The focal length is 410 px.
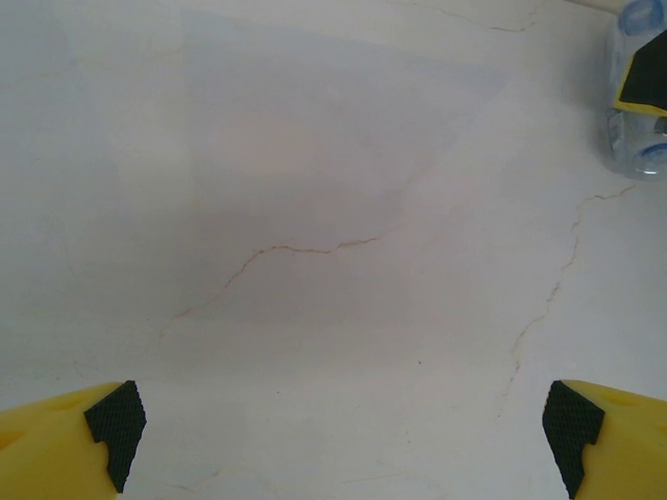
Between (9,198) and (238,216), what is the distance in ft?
0.350

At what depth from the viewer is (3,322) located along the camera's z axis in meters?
0.173

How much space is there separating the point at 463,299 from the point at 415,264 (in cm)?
3.5

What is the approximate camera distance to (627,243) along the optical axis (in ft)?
0.964

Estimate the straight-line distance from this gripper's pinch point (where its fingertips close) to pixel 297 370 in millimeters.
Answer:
109

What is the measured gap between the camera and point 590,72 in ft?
1.202

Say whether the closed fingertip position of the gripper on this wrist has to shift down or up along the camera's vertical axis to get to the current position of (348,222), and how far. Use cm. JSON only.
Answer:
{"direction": "up", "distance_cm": 5.1}

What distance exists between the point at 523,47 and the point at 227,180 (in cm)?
29.2

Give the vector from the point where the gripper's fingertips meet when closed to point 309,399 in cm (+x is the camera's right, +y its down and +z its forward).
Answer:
(-1.3, 3.7, 10.1)

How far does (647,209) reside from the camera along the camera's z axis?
314mm

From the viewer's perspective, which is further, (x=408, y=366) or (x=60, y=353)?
(x=408, y=366)

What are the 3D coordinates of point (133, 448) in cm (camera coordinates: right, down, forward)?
(-4.6, 4.6, 9.3)

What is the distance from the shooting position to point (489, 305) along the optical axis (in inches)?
9.52

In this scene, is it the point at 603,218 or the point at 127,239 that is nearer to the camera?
the point at 127,239

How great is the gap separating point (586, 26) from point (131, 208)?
443 mm

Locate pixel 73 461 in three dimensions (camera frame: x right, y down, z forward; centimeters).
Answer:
(-4.7, 3.9, 7.3)

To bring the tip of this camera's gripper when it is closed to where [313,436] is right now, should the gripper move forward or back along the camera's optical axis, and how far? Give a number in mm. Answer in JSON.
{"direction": "forward", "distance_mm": 95}

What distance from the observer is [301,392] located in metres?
0.195

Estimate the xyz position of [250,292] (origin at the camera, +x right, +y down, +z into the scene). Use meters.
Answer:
(-0.042, 0.022, 0.207)

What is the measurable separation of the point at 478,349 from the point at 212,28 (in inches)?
10.28

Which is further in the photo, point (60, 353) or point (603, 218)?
point (603, 218)

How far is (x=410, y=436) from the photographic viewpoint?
20.0 centimetres

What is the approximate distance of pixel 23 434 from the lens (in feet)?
0.231

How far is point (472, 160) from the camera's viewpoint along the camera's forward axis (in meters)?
0.284

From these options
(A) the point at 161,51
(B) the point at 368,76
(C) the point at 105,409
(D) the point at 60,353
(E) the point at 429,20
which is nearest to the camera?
(C) the point at 105,409

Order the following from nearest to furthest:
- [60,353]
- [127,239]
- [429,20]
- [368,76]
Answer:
[60,353] < [127,239] < [368,76] < [429,20]

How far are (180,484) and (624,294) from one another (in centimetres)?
28.8
